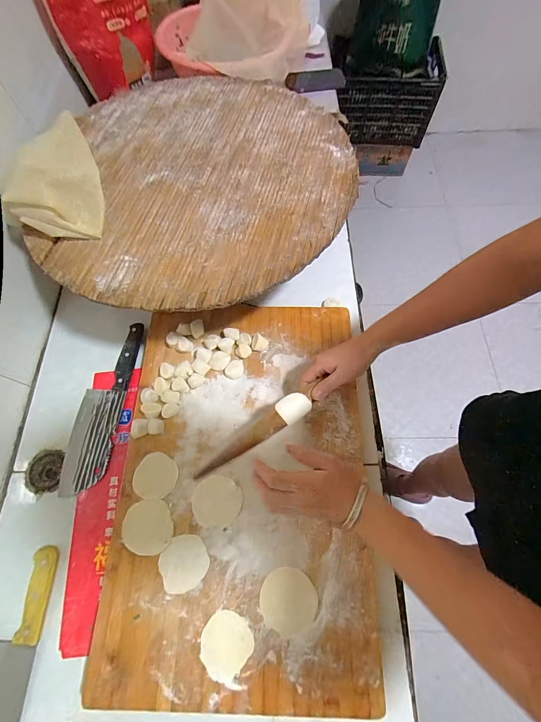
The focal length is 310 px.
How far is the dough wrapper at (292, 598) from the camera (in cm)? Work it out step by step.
Edge pixels: (288, 566), (288, 638)
Physical size ≈ 9.7 cm
Size in pixels = 638 - 566 = 72 px
Depth = focal length · physical size / size in pixels = 310 · 9.7 / 72 = 41.8 cm
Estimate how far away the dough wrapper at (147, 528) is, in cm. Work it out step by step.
Edge pixels: (147, 499), (147, 556)
Physical size ≈ 8.3 cm
Size in pixels = 556 - 499 = 57 px
Depth = focal length · physical size / size in pixels = 310 · 8.3 / 57 = 45.1 cm
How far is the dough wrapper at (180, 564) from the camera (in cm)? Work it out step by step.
Edge pixels: (183, 534), (183, 594)
Physical size ≈ 8.3 cm
Size in pixels = 594 - 534 = 60 px
Depth = focal length · physical size / size in pixels = 310 · 8.3 / 60 = 42.9 cm
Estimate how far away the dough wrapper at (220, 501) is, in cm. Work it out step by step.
Edge pixels: (215, 474), (215, 528)
Physical size ≈ 8.0 cm
Size in pixels = 528 - 474 = 54 px
Depth = focal length · physical size / size in pixels = 310 · 8.0 / 54 = 45.9 cm
